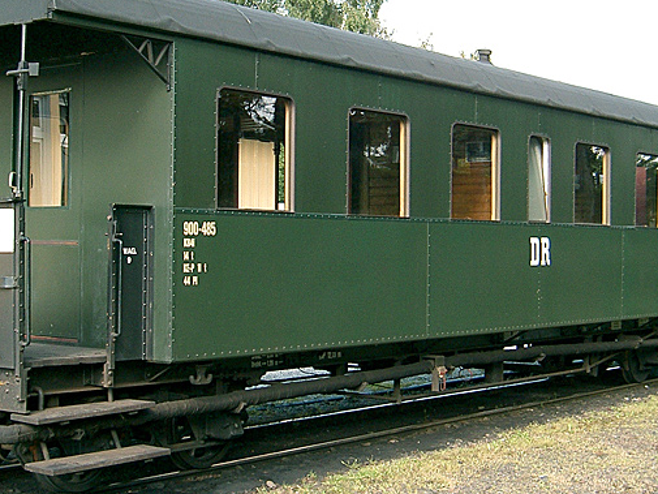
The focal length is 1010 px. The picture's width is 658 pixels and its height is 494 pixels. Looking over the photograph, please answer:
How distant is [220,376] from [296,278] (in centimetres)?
94

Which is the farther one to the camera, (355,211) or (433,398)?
(433,398)

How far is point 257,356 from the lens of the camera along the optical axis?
7804mm

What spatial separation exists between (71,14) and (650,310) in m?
8.95

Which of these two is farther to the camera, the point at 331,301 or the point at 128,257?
the point at 331,301

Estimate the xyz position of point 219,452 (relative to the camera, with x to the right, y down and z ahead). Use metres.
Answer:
(-0.87, 1.63, 8.05)

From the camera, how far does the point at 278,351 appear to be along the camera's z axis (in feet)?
25.3

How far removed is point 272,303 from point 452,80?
315 cm

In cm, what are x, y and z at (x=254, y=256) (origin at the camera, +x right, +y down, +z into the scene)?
(-55, 7, 748)

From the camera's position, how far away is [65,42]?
7542 millimetres

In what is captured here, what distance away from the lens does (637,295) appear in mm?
12504

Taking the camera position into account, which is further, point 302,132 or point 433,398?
point 433,398

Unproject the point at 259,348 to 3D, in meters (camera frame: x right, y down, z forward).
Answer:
(-0.51, 0.76, 7.56)

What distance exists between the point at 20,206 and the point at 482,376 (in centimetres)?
899

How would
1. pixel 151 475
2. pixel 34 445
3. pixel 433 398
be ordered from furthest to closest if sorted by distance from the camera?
pixel 433 398 > pixel 151 475 > pixel 34 445

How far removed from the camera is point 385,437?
371 inches

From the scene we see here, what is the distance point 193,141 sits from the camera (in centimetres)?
704

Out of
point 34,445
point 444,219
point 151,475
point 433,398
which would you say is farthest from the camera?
point 433,398

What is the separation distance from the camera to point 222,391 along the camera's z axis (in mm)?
7762

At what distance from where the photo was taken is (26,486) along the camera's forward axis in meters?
7.54

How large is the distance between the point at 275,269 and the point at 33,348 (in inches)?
72.8

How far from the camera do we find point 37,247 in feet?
25.8

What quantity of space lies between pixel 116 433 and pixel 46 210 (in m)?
1.93
